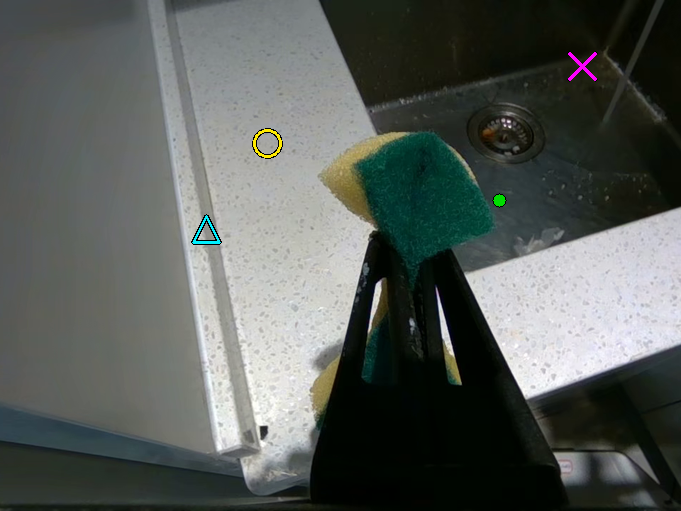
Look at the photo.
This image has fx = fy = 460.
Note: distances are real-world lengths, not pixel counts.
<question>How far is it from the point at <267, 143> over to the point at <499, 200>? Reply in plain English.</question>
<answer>Straight-line distance, the point at <267, 143> to the point at <499, 200>: 362 millimeters.</answer>
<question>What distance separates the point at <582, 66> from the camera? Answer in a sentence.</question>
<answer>Looking through the camera, the point at <582, 66> is about 719 millimeters away.</answer>
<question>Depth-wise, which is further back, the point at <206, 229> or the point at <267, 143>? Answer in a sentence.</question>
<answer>Comparing the point at <206, 229> with the point at <267, 143>, the object at greater depth is the point at <267, 143>.</answer>
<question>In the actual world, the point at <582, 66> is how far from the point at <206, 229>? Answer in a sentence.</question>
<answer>The point at <582, 66> and the point at <206, 229> sit about 684 millimeters from each other.</answer>
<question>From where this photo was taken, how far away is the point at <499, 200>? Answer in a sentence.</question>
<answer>In camera coordinates, the point at <499, 200> has a depth of 617 millimeters.</answer>
